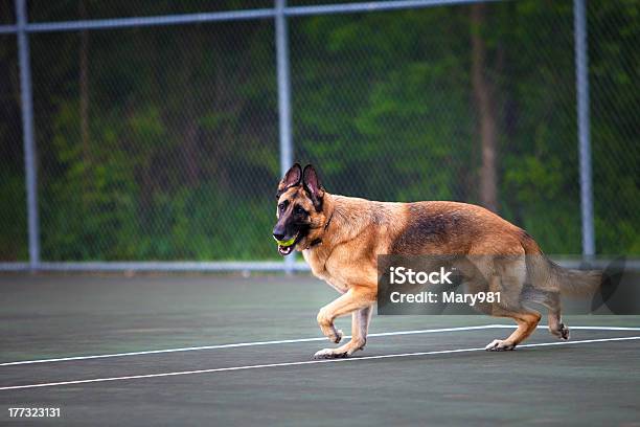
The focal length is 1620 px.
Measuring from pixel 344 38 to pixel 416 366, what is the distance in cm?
1373

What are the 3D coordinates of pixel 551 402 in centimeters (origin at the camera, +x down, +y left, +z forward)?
(102, -125, 874)

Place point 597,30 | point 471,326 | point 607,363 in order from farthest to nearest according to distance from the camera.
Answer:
point 597,30 > point 471,326 > point 607,363

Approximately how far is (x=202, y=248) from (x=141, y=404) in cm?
1355

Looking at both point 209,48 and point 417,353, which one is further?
point 209,48

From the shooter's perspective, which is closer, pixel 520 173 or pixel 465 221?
pixel 465 221

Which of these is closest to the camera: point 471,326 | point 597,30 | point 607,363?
point 607,363

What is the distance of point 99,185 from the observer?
23.6 m

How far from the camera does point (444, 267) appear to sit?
11.7 metres

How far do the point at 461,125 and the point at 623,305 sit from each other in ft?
27.6

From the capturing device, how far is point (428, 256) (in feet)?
38.3

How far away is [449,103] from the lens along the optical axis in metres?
23.3

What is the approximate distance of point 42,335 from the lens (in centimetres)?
1383

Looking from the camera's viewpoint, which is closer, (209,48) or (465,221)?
(465,221)

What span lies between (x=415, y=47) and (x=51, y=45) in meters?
5.41

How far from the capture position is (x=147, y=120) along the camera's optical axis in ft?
80.1

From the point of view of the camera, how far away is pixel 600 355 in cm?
1105

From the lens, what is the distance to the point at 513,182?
22.0 m

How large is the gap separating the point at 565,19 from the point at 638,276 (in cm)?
547

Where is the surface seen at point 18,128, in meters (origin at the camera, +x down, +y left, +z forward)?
(-1.26, 4.44, 23.92)

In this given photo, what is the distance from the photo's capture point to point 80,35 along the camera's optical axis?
24531mm

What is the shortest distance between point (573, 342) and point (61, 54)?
46.1 feet

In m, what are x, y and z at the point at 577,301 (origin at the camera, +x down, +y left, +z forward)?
(0.83, -2.43, 15.34)
